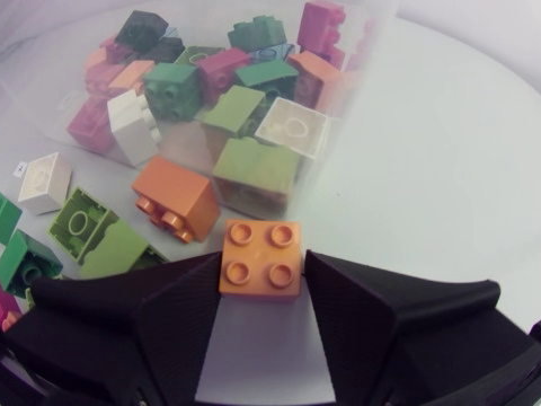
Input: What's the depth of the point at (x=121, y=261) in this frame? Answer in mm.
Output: Its depth is about 84mm.
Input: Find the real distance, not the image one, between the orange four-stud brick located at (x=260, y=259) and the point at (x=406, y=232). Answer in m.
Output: Around 0.079m.
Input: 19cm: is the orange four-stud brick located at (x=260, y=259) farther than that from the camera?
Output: no
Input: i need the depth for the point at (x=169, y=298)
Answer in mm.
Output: About 66mm.
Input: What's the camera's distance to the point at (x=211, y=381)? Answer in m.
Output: Maybe 0.091m.
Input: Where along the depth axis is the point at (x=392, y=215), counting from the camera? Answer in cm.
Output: Around 13.0cm.
